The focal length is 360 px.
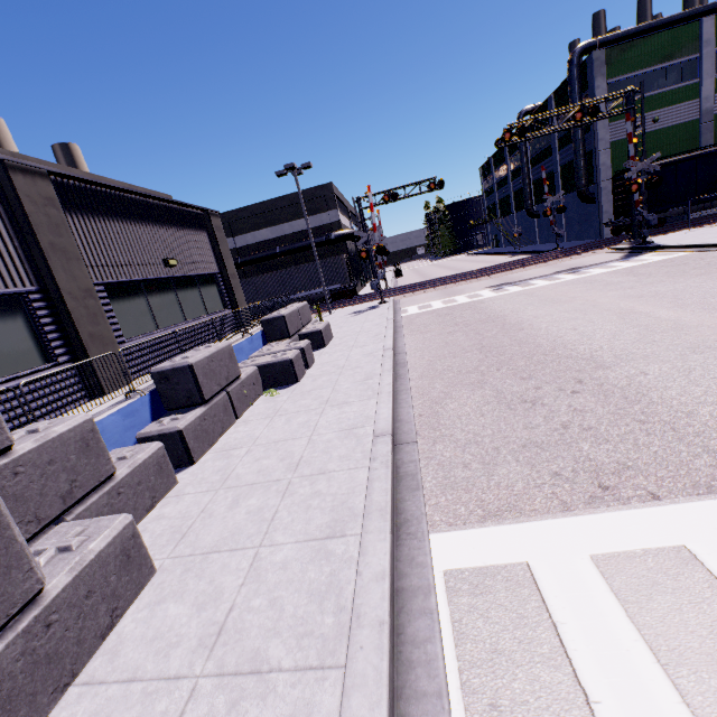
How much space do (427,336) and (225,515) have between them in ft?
33.3

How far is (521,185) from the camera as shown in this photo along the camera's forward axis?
50.0m

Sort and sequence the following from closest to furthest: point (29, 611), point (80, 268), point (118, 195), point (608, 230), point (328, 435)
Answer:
point (29, 611)
point (328, 435)
point (80, 268)
point (118, 195)
point (608, 230)

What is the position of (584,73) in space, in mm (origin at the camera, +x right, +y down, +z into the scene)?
(19648, -24816, 31203)

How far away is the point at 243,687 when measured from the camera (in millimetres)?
2785

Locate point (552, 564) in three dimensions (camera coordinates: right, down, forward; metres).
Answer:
(1.88, 1.99, 3.46)

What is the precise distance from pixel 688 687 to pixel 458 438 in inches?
150

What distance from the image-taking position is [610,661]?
262 cm

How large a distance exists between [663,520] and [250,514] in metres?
4.79

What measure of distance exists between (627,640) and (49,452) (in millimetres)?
6059

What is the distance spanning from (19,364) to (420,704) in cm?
845

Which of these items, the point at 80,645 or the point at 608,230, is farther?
the point at 608,230

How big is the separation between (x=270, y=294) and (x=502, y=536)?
103 feet

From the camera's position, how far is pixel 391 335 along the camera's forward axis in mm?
13930

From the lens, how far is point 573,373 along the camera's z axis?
747cm

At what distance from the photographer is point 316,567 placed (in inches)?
148

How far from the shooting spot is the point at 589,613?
2.96 meters

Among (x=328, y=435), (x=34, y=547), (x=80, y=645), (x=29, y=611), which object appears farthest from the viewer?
(x=328, y=435)

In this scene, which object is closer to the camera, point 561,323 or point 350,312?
point 561,323

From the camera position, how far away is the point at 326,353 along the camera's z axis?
44.9 ft

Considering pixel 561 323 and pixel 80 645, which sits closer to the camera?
pixel 80 645

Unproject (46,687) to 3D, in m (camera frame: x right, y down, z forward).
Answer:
(-2.57, 2.71, 2.96)

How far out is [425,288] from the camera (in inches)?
1072
